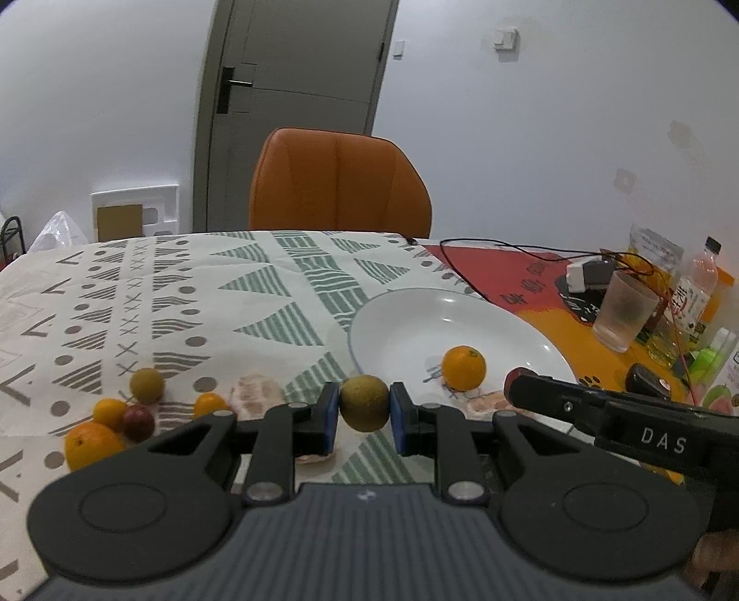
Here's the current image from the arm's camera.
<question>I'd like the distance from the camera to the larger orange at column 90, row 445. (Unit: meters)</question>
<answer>0.133 m</answer>
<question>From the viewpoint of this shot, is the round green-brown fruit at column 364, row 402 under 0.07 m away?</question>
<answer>no</answer>
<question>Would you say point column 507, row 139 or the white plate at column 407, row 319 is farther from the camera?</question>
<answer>point column 507, row 139</answer>
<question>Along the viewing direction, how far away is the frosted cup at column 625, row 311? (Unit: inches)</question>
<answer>15.1 in</answer>
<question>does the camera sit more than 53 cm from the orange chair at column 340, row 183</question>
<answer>yes</answer>
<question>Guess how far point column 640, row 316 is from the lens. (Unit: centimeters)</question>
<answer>37.3 cm</answer>
